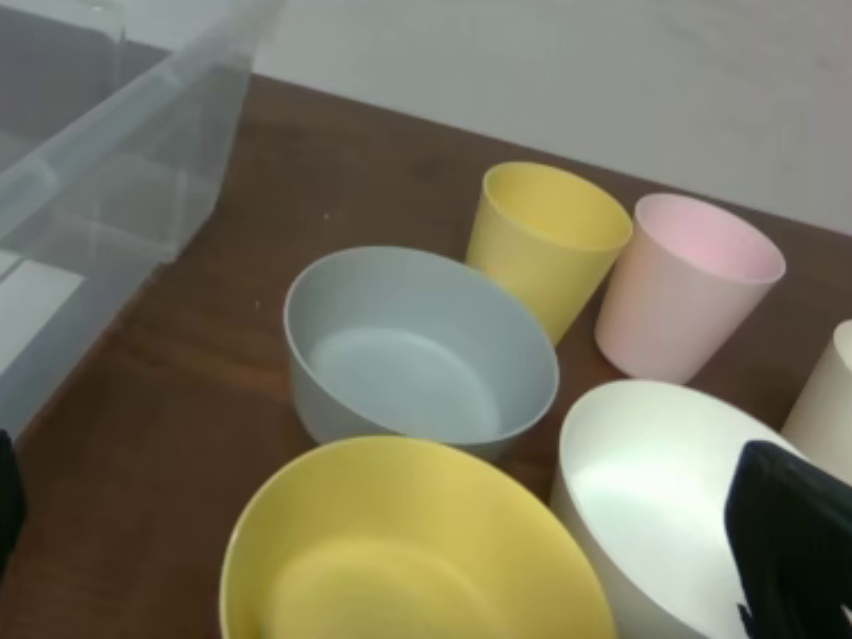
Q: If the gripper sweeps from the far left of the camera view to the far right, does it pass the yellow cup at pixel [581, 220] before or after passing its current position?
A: after
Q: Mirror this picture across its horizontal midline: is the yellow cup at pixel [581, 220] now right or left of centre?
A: right
